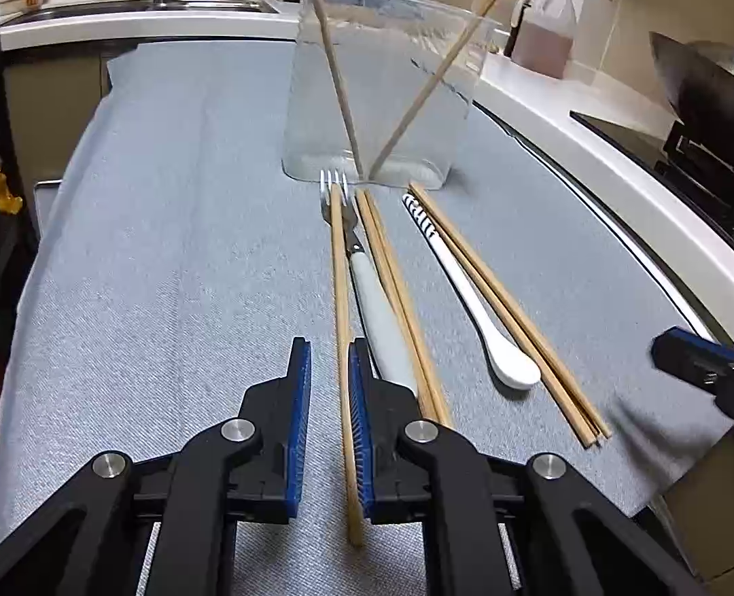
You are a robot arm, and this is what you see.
* **farther one between the single chopstick at 342,320 and the oil jug at 545,31:** the oil jug
* **the white handle at 365,279 depth (from camera):** 23.3 centimeters
* **farther from camera (the point at 102,270 vs the point at 640,293):** the point at 640,293
* **depth at the grey mat at 195,245:** 23.3 centimeters
* **the white spoon at 474,306 z distance from camera:** 24.2 centimeters
* **the point at 476,378 camera range:** 21.1 centimeters
* **the point at 361,145 z-depth:** 31.0 centimeters
* **point-to-point distance the white spoon at 474,306–the single chopstick at 342,320:** 8.0 centimeters
